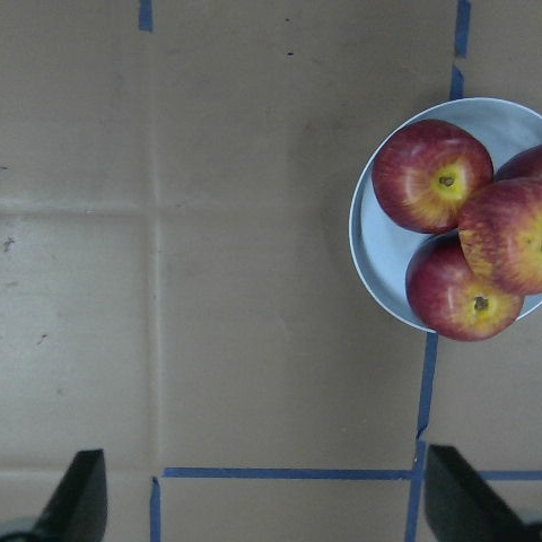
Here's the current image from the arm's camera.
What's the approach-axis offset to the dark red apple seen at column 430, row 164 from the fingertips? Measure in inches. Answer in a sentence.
The along-axis distance from the fingertips to the dark red apple seen at column 430, row 164 works out to 7.5 inches.
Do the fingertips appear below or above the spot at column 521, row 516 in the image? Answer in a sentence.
The fingertips appear above the spot at column 521, row 516 in the image.
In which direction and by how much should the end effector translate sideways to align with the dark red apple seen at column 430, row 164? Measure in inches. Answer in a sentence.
The horizontal offset in the image from the tool tip to the dark red apple seen at column 430, row 164 is 4.7 inches right.
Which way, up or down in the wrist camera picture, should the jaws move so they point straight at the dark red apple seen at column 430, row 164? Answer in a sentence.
Going by the hand-eye camera, the hand must shift toward the dark red apple seen at column 430, row 164 up.
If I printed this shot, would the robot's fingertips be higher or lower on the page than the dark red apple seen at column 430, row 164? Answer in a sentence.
In the shot, the robot's fingertips appear lower than the dark red apple seen at column 430, row 164.
